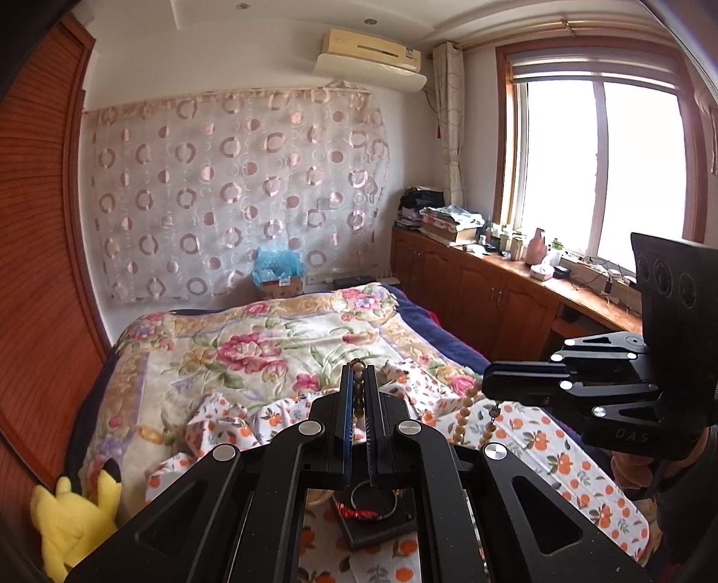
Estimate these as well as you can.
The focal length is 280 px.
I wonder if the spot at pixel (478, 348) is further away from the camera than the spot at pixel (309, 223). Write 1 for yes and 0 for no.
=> 0
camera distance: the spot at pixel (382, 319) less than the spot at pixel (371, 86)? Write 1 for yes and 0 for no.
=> 1
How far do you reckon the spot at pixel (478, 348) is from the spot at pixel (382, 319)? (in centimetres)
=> 75
